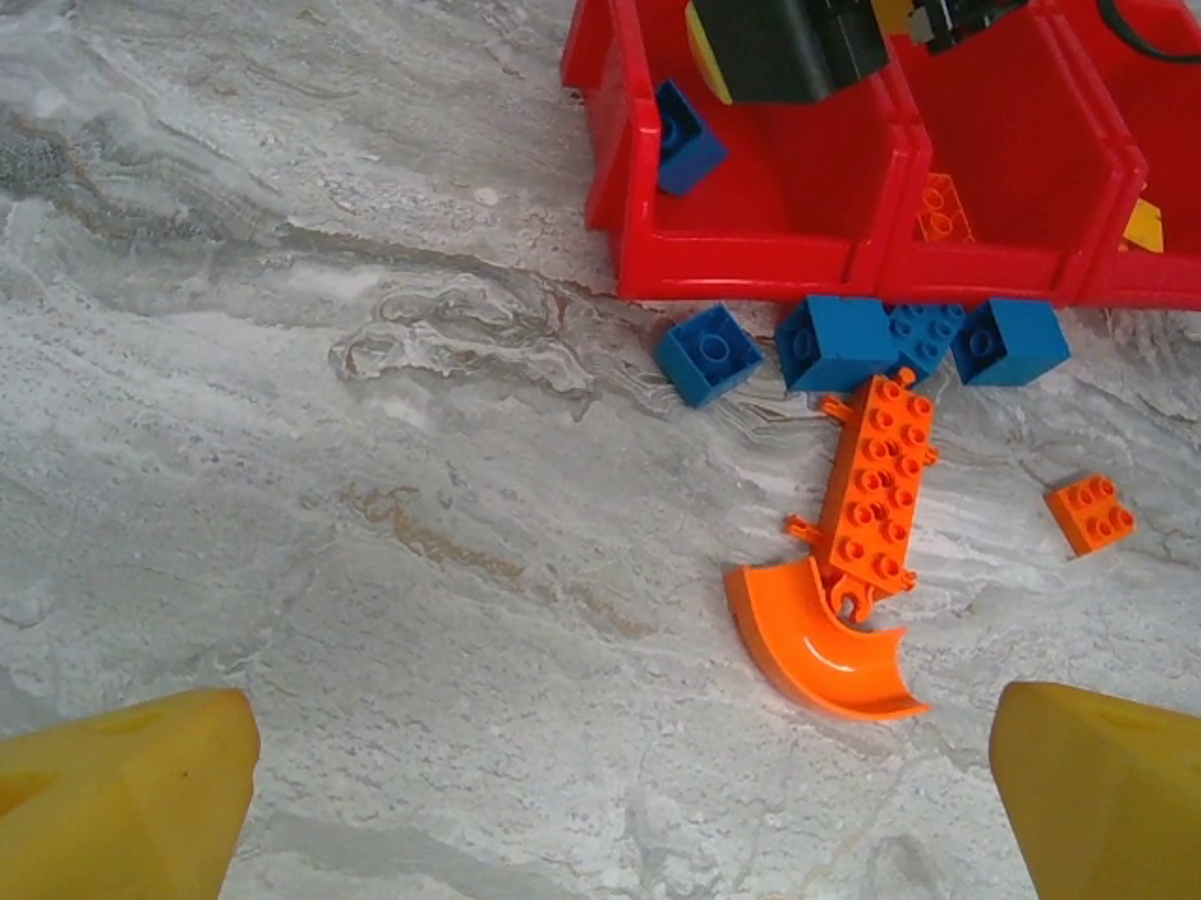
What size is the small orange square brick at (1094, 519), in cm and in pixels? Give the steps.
True size ~ 3.3 cm
Endpoints: (1072, 481), (1109, 544)
Size in pixels = sqrt((1109 - 1072)**2 + (544 - 481)**2) = 73 px
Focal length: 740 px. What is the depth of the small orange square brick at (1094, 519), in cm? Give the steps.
Depth = focal length * true size / size in pixels = 740 * 3.3 / 73 = 33.5 cm
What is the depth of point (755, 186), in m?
0.375
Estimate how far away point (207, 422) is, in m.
0.262
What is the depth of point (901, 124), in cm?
30.5
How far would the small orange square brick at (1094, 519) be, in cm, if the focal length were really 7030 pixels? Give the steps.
Depth = focal length * true size / size in pixels = 7030 * 3.3 / 73 = 317.8 cm
